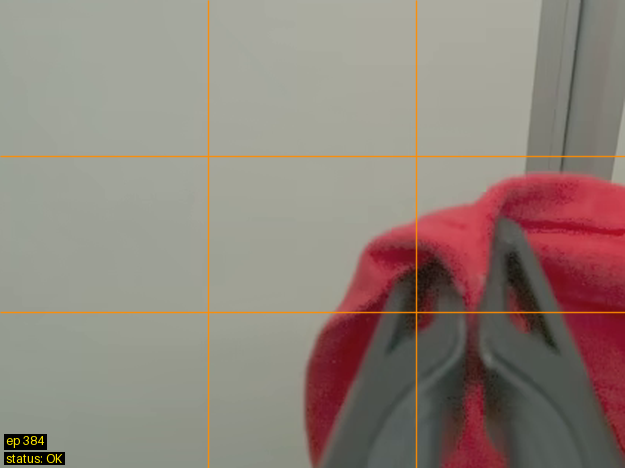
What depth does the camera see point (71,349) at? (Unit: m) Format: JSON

{"answer_m": 0.494}

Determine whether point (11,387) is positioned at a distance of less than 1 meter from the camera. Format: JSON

{"answer": true}

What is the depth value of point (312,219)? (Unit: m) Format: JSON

{"answer_m": 0.469}

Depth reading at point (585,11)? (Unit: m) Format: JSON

{"answer_m": 0.421}

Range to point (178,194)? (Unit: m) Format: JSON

{"answer_m": 0.449}

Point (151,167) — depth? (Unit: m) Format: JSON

{"answer_m": 0.439}

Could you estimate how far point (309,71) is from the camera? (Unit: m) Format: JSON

{"answer_m": 0.419}

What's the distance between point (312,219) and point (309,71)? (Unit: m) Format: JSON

{"answer_m": 0.096}

